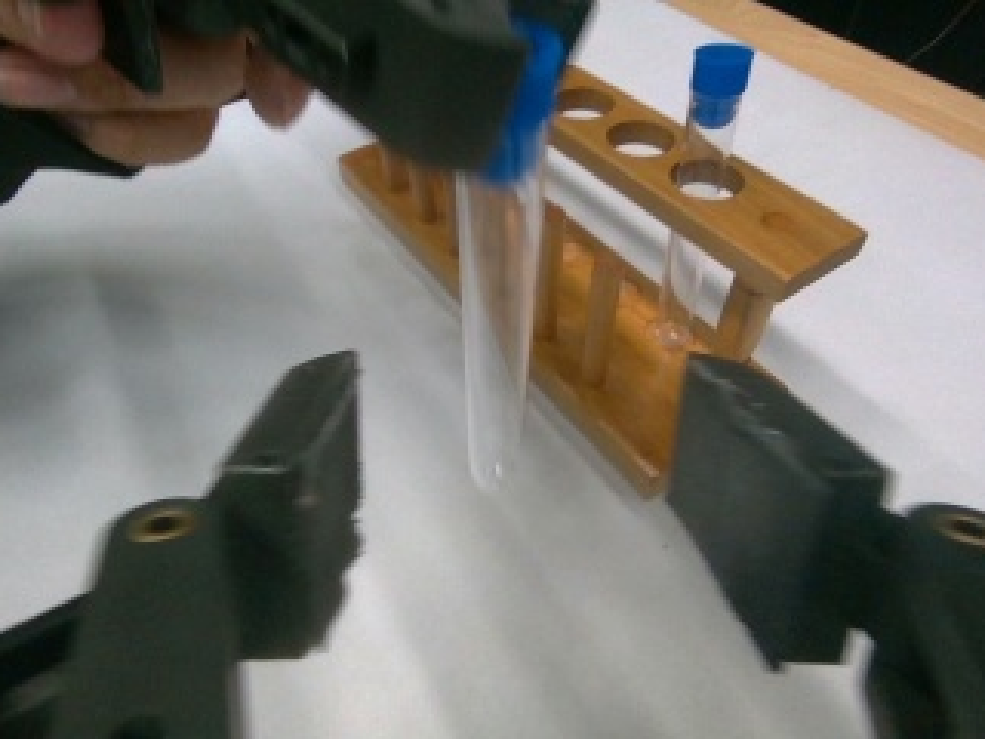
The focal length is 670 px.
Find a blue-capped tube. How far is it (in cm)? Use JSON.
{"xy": [500, 192], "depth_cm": 10.4}
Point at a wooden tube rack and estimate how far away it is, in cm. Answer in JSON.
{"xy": [771, 235], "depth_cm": 19.1}
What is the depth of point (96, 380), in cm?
28.4
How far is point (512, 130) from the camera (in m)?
0.095
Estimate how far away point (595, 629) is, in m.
0.206
